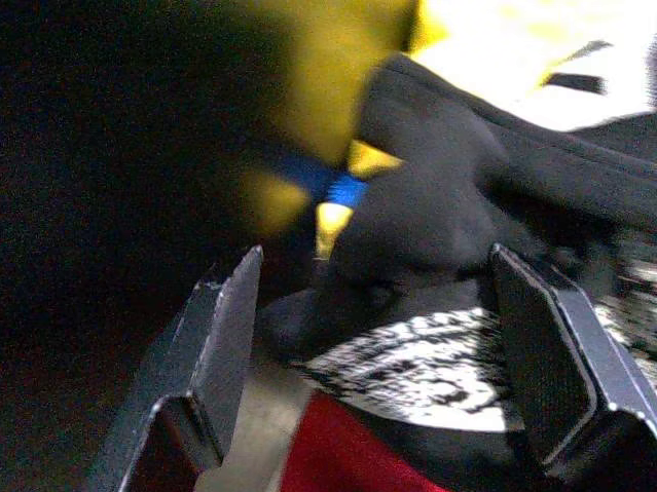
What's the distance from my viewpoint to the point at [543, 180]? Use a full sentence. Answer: The camera is separated from the point at [543, 180] by 10.1 cm.
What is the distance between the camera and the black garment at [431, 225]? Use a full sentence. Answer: Along the camera's viewing axis, the black garment at [431, 225] is 10.3 cm out.
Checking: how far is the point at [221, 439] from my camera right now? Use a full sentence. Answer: The point at [221, 439] sits 7.6 cm from the camera.
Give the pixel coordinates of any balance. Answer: I can't spot any balance.
